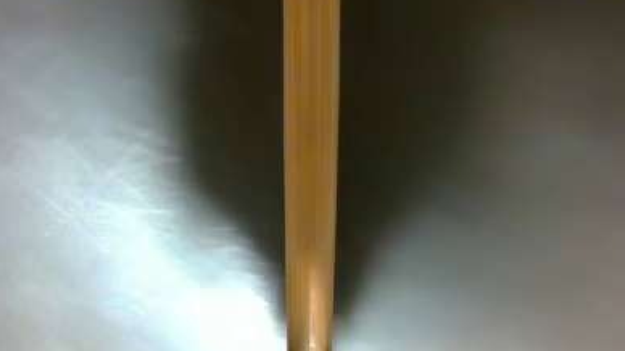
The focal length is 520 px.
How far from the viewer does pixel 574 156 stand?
8.9 cm

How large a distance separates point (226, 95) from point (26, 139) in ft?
0.113

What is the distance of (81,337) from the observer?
10.3 centimetres

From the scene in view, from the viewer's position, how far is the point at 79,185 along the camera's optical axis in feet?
0.292

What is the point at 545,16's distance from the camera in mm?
80

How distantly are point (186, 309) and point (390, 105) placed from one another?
0.181 feet

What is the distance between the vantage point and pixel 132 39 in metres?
0.079

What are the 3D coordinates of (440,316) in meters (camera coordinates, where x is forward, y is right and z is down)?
(0.103, 0.025, 0.028)

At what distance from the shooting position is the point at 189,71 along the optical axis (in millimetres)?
82

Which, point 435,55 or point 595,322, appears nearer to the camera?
point 435,55

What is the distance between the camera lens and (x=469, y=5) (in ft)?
0.258

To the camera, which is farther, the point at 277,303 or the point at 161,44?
the point at 277,303

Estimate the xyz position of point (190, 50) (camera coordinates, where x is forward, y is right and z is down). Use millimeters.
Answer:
(80, -18, -19)

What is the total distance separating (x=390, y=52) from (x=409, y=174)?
0.82 inches

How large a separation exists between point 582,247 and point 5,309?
112mm

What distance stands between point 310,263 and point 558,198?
4.5cm

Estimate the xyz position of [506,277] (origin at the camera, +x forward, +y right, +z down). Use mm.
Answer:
(99, 37, 20)

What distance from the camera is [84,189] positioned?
3.52 inches

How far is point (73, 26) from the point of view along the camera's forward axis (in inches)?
3.08
